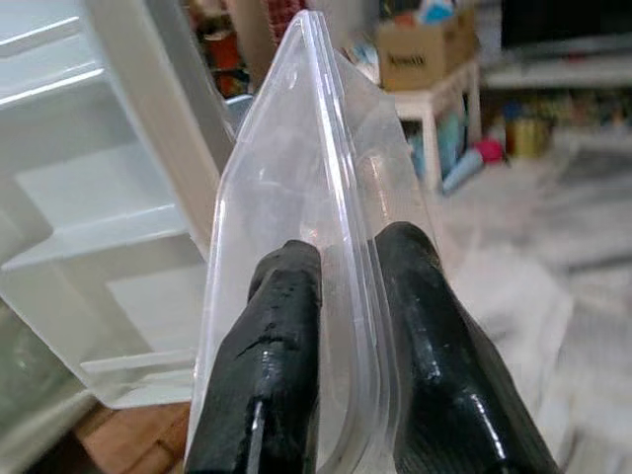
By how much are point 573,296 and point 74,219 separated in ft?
3.575

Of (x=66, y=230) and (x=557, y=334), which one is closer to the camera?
(x=66, y=230)

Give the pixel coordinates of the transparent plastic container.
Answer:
(296, 177)

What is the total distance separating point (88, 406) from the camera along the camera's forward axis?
808 mm

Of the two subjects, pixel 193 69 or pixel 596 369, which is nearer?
pixel 193 69

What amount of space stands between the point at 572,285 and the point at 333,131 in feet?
3.726

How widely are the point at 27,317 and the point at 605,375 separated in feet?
3.571

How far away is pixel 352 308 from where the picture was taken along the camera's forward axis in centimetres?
8.0

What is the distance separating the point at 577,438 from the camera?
0.770m

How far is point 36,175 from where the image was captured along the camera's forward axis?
1.771 ft

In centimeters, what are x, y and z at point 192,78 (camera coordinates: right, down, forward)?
(-14.0, -17.4, 45.3)

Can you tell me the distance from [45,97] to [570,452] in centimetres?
101.6

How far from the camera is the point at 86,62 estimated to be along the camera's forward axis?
1.378 feet

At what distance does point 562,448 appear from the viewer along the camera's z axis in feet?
2.502

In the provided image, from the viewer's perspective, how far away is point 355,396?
7.4cm

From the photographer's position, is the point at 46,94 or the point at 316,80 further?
the point at 46,94

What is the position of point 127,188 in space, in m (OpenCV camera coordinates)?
(-0.255, -0.060, 0.542)

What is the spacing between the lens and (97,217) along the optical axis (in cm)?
57.3
